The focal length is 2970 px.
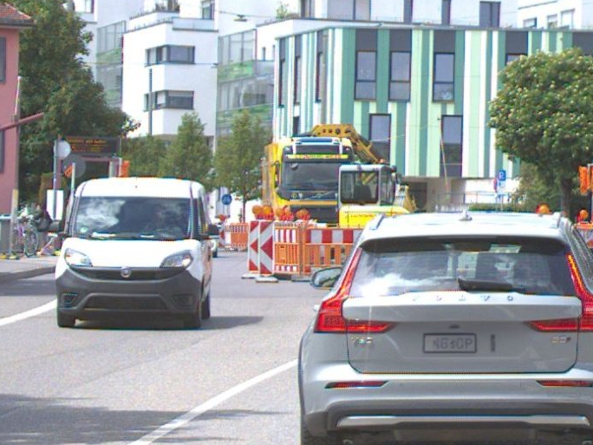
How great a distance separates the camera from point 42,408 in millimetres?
22201

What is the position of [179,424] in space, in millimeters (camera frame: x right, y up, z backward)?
(-797, -1376, -20384)

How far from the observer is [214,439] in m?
19.4

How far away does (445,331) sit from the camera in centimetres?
1543

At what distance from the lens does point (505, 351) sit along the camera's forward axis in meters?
15.4

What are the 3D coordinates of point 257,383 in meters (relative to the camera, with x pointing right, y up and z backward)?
(-0.33, -1.36, -25.25)

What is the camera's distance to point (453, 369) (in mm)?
15408

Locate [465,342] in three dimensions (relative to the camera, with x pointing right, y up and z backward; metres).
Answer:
(0.88, -0.62, -15.44)

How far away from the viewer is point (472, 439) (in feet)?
50.7

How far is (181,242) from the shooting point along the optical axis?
36.4 m

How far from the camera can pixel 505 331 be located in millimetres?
15394

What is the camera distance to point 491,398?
15327mm

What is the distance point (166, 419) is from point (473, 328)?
608 cm
